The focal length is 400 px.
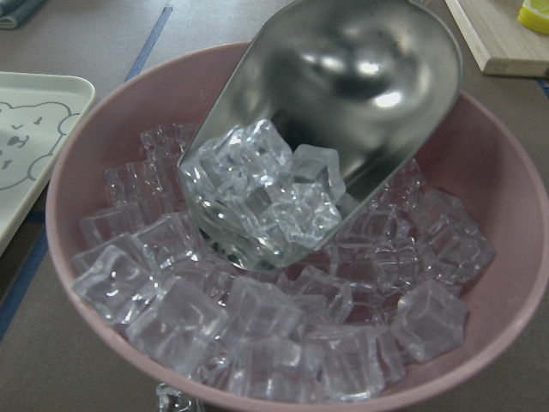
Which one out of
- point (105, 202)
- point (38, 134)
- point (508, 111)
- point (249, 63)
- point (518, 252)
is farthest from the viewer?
point (508, 111)

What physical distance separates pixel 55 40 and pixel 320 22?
0.347m

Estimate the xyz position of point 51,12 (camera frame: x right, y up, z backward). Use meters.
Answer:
(-0.260, 0.227, -0.460)

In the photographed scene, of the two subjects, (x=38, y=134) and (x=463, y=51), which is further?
(x=463, y=51)

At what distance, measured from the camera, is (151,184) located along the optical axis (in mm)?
195

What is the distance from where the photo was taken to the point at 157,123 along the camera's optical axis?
22.0 cm

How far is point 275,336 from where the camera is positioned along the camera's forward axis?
0.136m

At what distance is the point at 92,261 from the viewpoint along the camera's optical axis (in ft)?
0.469

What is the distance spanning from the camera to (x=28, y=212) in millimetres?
268

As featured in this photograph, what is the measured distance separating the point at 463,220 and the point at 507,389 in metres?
0.092

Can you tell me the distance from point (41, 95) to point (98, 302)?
11.75 inches

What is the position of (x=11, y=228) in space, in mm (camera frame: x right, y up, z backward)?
(-163, -13, -246)

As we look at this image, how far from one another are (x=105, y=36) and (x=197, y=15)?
10.6 cm

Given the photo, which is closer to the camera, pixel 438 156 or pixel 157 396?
pixel 157 396

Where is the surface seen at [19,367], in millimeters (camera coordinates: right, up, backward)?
(-130, -81, -202)

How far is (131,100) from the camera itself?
204mm

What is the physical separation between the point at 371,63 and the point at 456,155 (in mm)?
66

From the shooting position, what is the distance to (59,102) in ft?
1.129

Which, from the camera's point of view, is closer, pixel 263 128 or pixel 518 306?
pixel 518 306

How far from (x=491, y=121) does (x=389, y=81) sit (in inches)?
2.03

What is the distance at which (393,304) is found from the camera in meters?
0.176

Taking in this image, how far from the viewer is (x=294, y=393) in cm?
12.4

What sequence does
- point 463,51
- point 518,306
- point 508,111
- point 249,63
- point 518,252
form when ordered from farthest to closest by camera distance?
1. point 463,51
2. point 508,111
3. point 249,63
4. point 518,252
5. point 518,306
